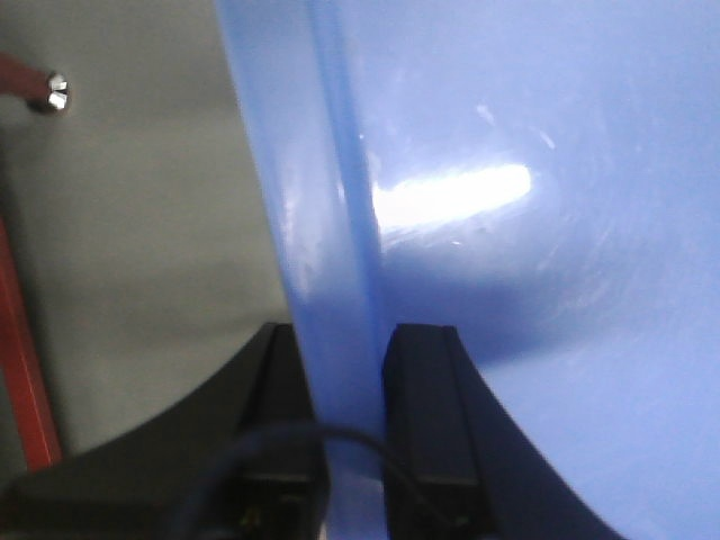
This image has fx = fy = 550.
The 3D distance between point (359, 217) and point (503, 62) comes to 2.1 inches.
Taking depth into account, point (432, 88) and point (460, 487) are 4.0 inches apart.
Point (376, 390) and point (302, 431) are 0.6 inches apart.
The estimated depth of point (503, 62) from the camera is 5.6 inches.
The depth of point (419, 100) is 5.6 inches.
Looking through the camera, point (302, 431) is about 3.3 inches away.
